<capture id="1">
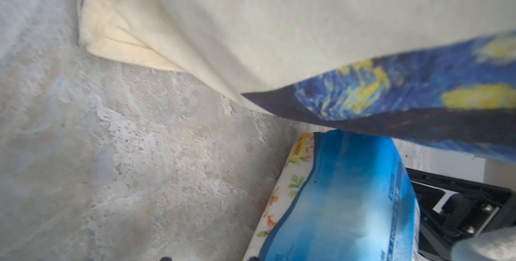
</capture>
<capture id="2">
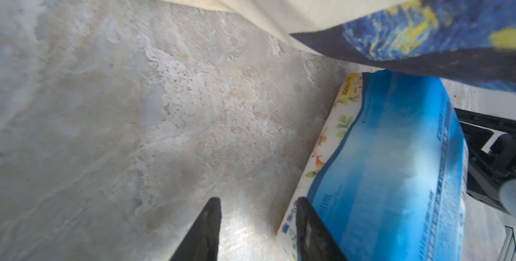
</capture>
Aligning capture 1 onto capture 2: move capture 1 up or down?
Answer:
up
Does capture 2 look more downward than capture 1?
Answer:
yes
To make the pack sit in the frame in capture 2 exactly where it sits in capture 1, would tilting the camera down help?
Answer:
no
